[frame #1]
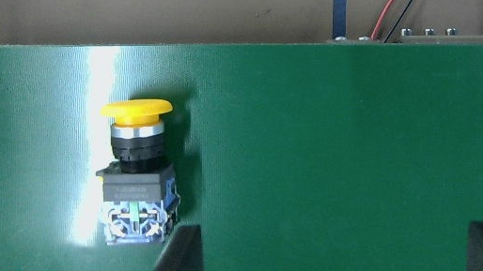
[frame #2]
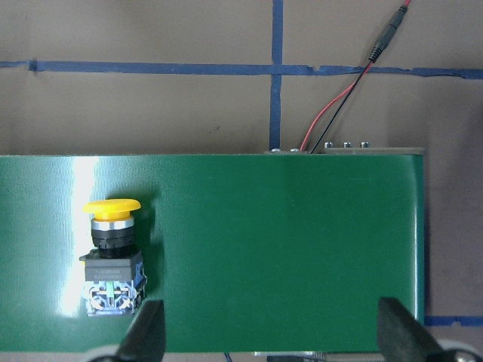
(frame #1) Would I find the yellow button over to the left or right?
left
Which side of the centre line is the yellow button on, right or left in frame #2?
left
